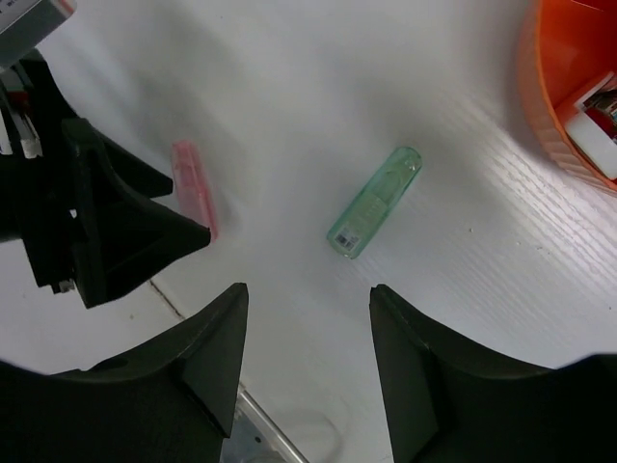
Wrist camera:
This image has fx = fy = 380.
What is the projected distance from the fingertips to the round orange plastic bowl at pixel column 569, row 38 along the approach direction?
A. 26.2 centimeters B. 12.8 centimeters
B
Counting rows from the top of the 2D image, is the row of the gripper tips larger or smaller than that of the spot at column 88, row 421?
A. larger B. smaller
B
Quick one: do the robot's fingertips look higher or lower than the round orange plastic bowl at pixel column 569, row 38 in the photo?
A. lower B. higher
A
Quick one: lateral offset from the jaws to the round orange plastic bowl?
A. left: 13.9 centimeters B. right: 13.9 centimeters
B
